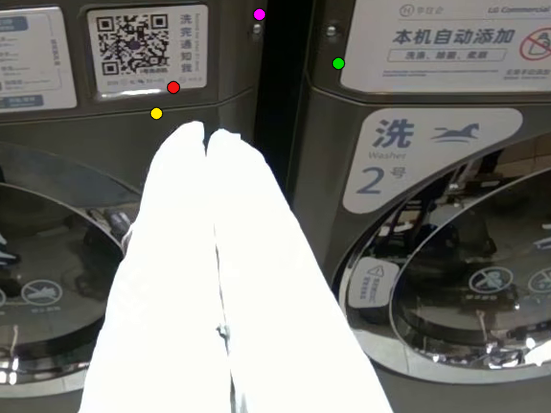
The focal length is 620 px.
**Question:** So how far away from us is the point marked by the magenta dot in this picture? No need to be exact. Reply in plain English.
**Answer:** 0.55 m or so.

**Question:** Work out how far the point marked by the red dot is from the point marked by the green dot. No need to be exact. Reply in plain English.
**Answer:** Around 0.15 m.

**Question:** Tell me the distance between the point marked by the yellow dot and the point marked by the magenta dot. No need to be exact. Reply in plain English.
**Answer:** Roughly 0.13 m in a straight line.

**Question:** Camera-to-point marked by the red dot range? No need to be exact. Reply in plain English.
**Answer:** Somewhere near 0.56 m.

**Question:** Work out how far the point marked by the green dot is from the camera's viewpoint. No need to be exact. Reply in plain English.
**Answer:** Roughly 0.58 m from the viewpoint.

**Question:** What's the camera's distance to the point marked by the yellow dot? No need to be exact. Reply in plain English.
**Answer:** Looks like 0.58 m.

